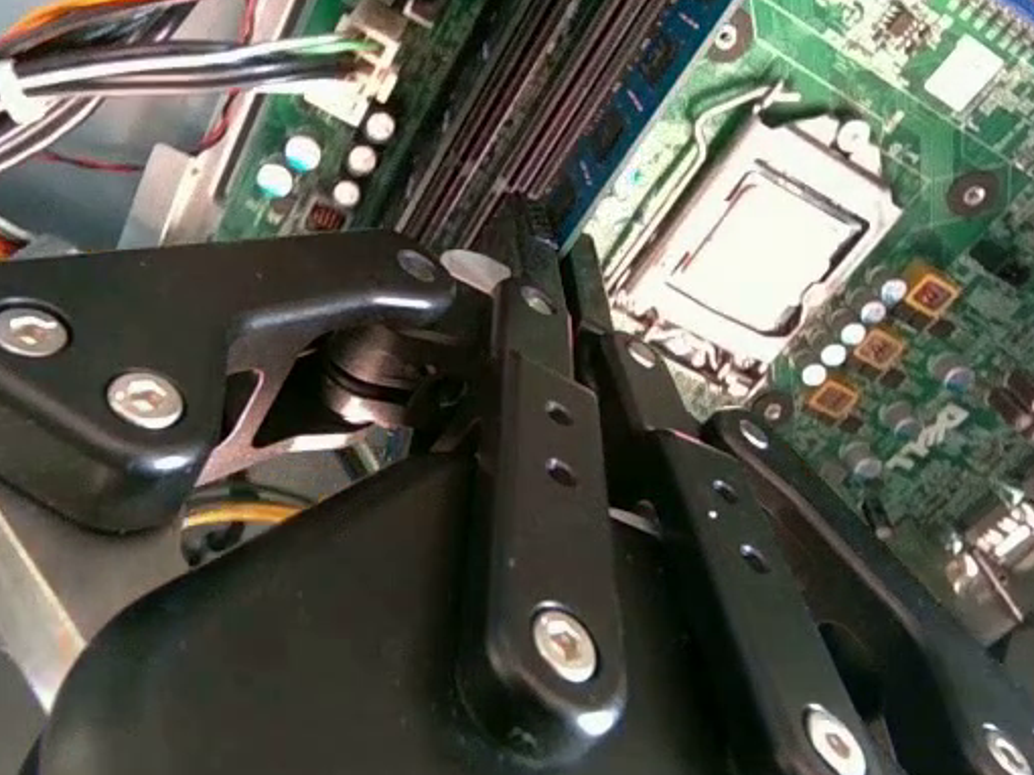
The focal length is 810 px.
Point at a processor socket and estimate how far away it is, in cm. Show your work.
Pixel: (755, 242)
Edges: (685, 330), (836, 152)
Apparent size = sqrt((836 - 685)**2 + (330 - 152)**2) = 233 px
Actual size ~ 5.5 cm
Depth = focal length * actual size / apparent size = 810 * 5.5 / 233 = 19.1 cm
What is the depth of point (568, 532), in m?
0.08
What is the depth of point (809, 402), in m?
0.21
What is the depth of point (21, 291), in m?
0.08
